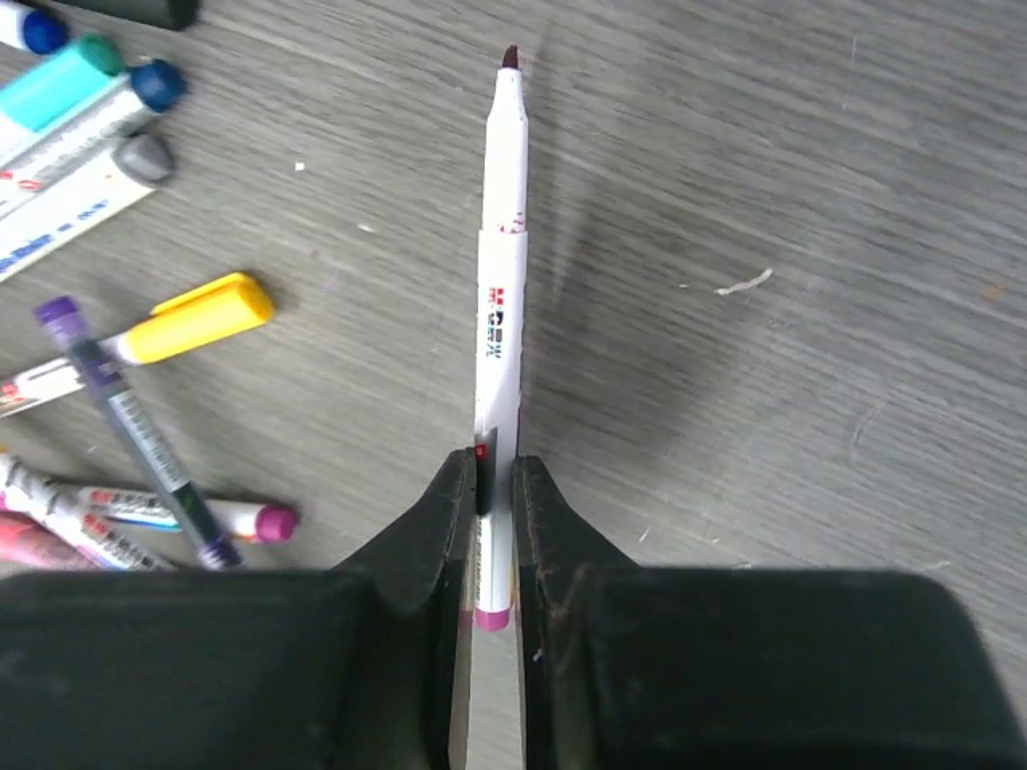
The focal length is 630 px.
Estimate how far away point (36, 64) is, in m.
0.157
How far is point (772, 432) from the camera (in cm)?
14.6
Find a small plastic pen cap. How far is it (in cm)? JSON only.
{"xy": [44, 32], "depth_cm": 14.7}
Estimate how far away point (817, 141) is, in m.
0.124
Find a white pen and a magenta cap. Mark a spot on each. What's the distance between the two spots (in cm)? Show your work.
White pen: pixel (504, 188), depth ≈ 12.3 cm
Magenta cap: pixel (276, 522), depth ≈ 18.1 cm
Gap in the image plane ≈ 10.1 cm
Depth gap = 18.1 - 12.3 = 5.8 cm
Straight-line distance = √(gap in the image plane² + depth gap²) = √(10.1² + 5.8²) = 11.6 cm
